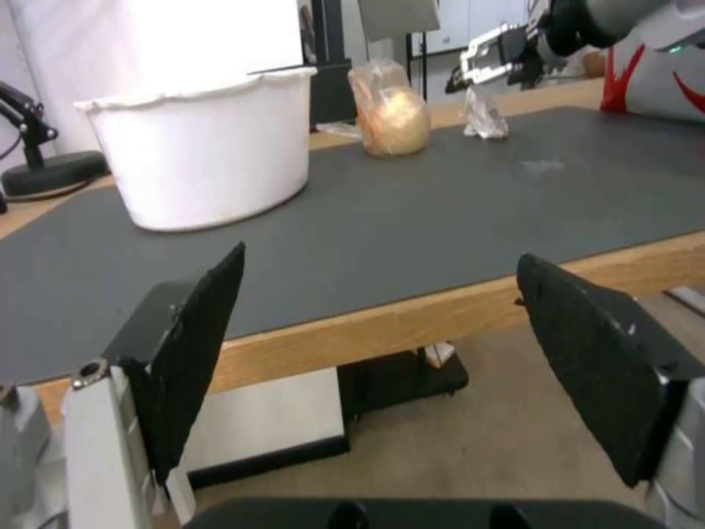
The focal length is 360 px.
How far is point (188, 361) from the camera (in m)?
0.09
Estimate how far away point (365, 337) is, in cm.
20.4
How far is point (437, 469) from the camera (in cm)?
107.0
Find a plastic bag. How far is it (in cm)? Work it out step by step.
Location: (393, 114)
Edges: (357, 115), (422, 98)
Apparent size = sqrt((422 - 357)^2 + (115 - 98)^2) = 67 px
Actual size: about 8.4 cm
Depth = focal length * actual size / apparent size = 360 * 8.4 / 67 = 45.1 cm
